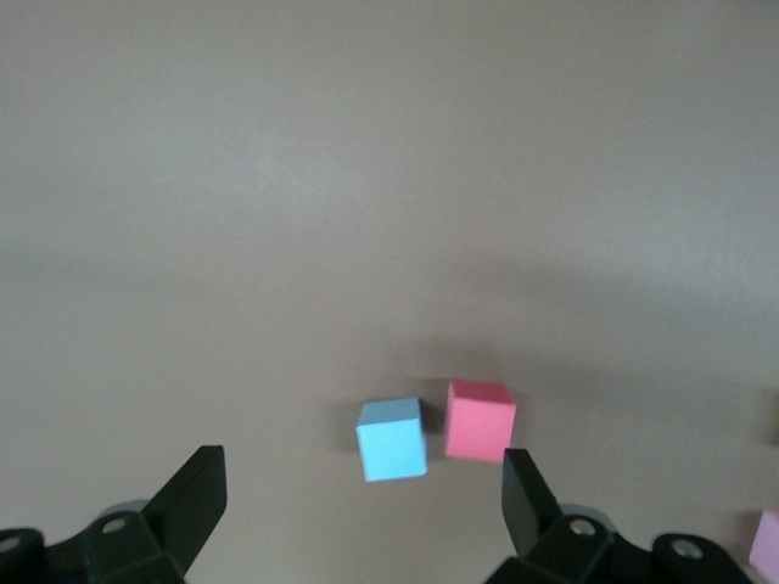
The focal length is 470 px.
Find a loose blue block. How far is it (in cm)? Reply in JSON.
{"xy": [392, 438], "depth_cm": 46.0}
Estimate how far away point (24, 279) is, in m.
0.52
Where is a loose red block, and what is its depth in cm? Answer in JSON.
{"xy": [480, 420], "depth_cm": 45.2}
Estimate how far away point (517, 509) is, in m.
0.13
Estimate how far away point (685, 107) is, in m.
0.46
